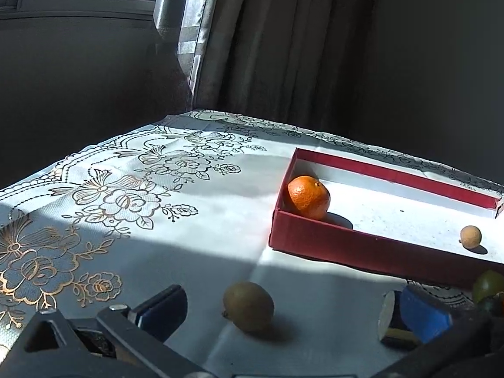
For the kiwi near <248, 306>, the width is 2.9 centimetres.
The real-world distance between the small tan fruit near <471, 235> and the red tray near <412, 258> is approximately 12.2 centimetres.
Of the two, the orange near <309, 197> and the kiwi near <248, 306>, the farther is the orange.
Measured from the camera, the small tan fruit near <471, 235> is 31.5 centimetres away.
